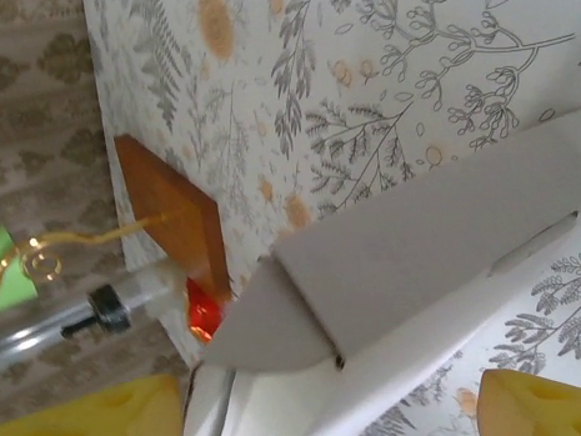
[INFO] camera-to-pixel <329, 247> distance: 10.0 centimetres
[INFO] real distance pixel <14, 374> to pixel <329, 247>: 93.4 centimetres
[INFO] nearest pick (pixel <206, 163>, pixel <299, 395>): Pixel <299, 395>
